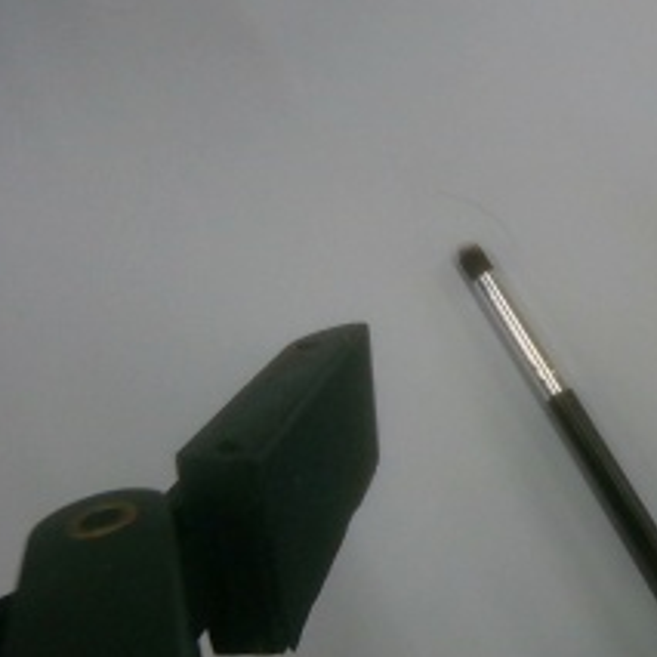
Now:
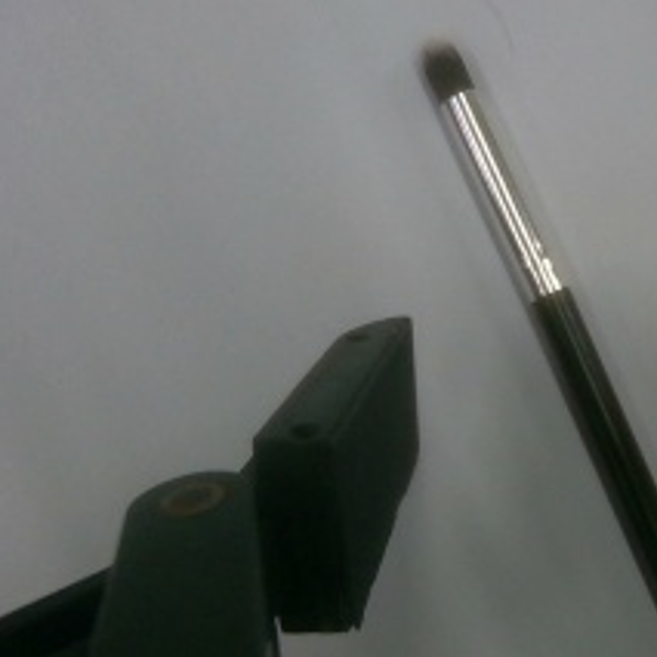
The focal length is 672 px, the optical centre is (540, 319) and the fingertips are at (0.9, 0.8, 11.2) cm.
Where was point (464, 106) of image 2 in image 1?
[489, 281]
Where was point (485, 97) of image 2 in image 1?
[501, 274]
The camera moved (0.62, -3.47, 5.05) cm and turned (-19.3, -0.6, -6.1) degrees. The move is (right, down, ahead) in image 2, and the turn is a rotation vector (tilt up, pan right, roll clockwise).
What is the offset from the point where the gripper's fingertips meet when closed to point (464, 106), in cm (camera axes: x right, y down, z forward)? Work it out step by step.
In image 1: (489, 281)
Lens distortion: small
Corrected for the turn = (489, 281) rotated by (19.3, 0.6, 6.1) degrees = (510, 35)
Parallax in y = 35 - 106 = -71 px
Pixels from centre = 35 - 319 = -284 px
Depth = (focal length × move down - pixels from centre × move ahead) / parallax = (672 × (-3.47) - (-284) × 5.05) / (-71) = (-2331.84 - (-1434.2)) / (-71) = -897.64 / (-71) = 12.6 cm
Right of the camera = (x - centre x) × depth / focal length = (464 - 540) × 12.6 / 672 = -1.4 cm
Down from the camera = (y - centre y) × depth / focal length = (106 - 319) × 12.6 / 672 = -4.0 cm
Offset = (right, down, depth) - fingertips = (-1.4, -4.0, 12.6) - (0.9, 0.8, 11.2) = (-2.3, -4.8, 1.4) cm
Would closing now pinch that exact spot? no
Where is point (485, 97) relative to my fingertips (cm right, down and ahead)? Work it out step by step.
In image 1: (501, 274)
Lens distortion: small
Corrected for the turn = (501, 274) rotated by (19.3, 0.6, 6.1) degrees = (523, 28)
Parallax in y = 28 - 97 = -69 px
Pixels from centre = 28 - 319 = -291 px
Depth = (focal length × move down - pixels from centre × move ahead) / parallax = (672 × (-3.47) - (-291) × 5.05) / (-69) = (-2331.84 - (-1469.55)) / (-69) = -862.29 / (-69) = 12.5 cm
Right of the camera = (x - centre x) × depth / focal length = (485 - 540) × 12.5 / 672 = -1.0 cm
Down from the camera = (y - centre y) × depth / focal length = (97 - 319) × 12.5 / 672 = -4.1 cm
Offset = (right, down, depth) - fingertips = (-1.0, -4.1, 12.5) - (0.9, 0.8, 11.2) = (-1.9, -4.9, 1.3) cm
Would closing now pinch that exact spot? no
